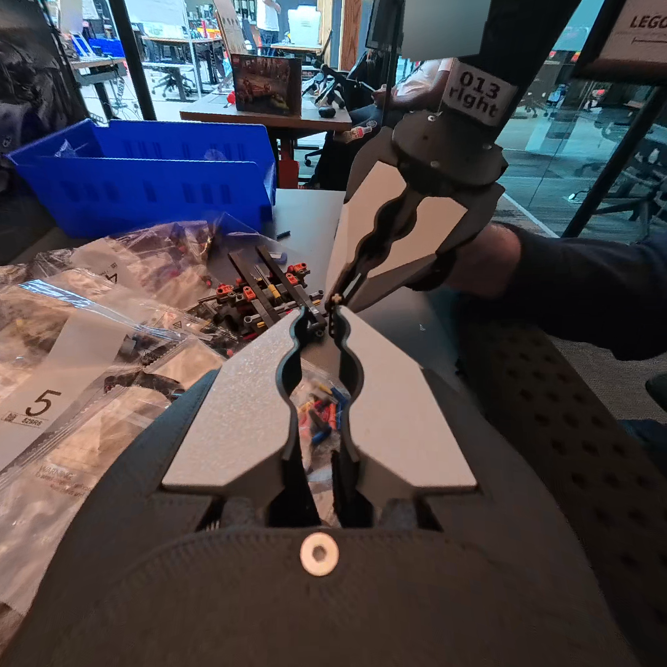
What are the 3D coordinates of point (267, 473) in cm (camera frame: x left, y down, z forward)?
(1.5, 3.1, 6.7)

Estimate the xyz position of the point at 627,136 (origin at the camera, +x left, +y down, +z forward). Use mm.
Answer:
(-482, -324, 533)

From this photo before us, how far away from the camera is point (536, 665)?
0.039 m

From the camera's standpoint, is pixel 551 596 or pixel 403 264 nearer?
pixel 551 596

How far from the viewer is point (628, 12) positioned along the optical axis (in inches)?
17.94

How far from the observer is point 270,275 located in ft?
1.085

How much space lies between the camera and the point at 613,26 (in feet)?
1.541

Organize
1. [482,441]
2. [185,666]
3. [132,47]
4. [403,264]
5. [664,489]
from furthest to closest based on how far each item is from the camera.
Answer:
1. [132,47]
2. [664,489]
3. [403,264]
4. [482,441]
5. [185,666]

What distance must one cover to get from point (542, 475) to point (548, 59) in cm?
471.9

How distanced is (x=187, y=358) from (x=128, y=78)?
4.695 m

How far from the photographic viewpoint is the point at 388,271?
0.541ft

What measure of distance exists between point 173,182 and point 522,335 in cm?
42.7

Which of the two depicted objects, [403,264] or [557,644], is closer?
[557,644]

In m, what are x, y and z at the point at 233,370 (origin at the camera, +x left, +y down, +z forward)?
(0.031, 0.011, 0.092)

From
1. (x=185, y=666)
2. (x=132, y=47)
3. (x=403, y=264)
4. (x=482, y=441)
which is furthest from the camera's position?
(x=132, y=47)

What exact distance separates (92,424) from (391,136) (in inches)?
10.53

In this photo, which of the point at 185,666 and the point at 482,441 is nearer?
the point at 185,666

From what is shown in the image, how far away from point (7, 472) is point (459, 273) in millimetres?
350

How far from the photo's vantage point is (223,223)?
0.340 m

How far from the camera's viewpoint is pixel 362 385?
89 millimetres

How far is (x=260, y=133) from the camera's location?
1.707ft

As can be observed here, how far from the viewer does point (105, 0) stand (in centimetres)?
347.5

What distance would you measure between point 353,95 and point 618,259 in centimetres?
253.9
